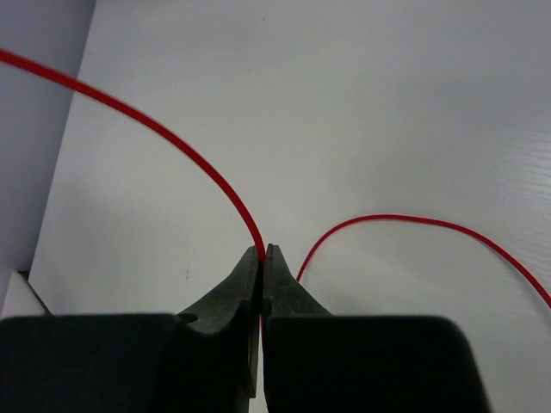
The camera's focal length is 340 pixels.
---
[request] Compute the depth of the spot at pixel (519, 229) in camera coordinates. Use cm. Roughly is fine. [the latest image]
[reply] Its depth is about 18 centimetres.
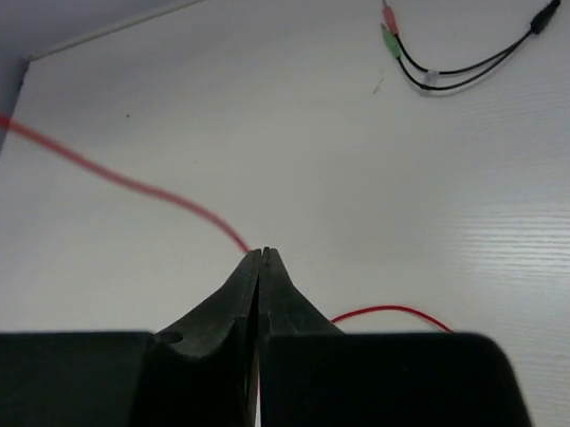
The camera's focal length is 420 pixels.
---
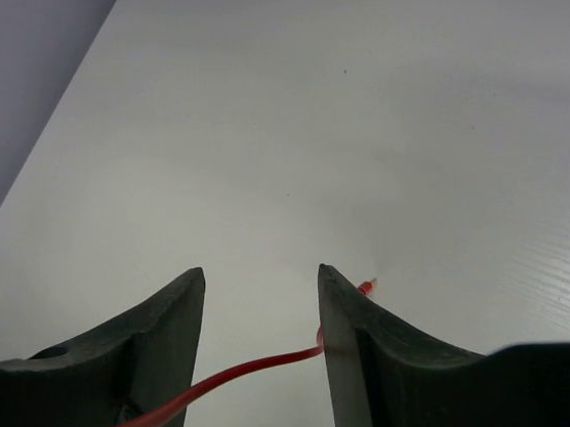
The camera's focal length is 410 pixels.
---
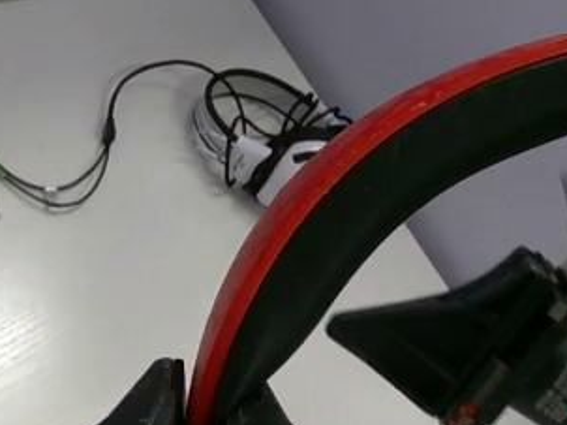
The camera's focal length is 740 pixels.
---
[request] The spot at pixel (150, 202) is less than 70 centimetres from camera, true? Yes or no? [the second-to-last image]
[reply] yes
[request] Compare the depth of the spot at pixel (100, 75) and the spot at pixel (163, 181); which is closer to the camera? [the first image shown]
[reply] It looks like the spot at pixel (163, 181) is nearer.
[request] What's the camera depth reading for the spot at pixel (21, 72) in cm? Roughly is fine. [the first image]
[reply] I'd say 59 centimetres.
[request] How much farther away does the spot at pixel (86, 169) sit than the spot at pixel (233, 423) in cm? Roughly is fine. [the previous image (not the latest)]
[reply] By about 20 centimetres.
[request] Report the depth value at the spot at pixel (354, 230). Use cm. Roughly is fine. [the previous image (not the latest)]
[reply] Somewhere near 28 centimetres.
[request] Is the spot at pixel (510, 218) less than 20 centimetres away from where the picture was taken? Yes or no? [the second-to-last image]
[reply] no
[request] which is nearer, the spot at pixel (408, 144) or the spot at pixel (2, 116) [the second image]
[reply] The spot at pixel (408, 144) is nearer the lens.
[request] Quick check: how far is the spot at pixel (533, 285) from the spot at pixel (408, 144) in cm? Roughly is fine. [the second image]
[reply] My estimate is 15 centimetres.
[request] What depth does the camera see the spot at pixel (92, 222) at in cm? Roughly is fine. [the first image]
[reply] Around 49 centimetres.
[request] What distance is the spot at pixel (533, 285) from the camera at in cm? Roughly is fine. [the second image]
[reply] 29 centimetres from the camera.
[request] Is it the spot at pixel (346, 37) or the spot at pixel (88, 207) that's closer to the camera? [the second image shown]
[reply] Closer: the spot at pixel (346, 37)
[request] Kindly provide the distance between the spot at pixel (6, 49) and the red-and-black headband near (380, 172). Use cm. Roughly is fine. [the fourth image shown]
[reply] Around 62 centimetres.
